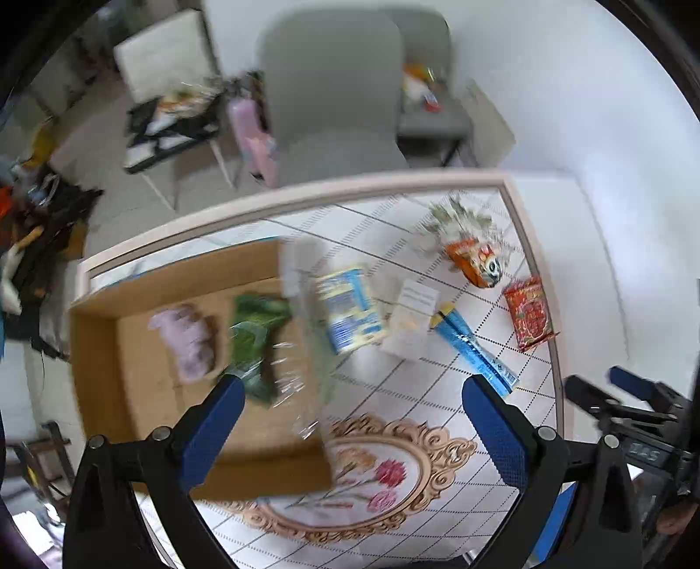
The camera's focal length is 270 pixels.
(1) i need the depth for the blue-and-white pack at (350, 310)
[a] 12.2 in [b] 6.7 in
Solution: [a]
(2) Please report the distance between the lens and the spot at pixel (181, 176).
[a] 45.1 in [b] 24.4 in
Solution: [a]
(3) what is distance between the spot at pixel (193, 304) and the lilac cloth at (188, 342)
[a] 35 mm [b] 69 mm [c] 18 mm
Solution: [b]
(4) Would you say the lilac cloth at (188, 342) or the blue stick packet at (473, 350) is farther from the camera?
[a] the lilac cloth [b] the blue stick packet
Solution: [b]
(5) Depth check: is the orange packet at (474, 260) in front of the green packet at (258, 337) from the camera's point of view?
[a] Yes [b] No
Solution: [b]
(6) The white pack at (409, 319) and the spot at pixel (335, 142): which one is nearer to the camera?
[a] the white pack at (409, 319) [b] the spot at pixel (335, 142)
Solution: [a]
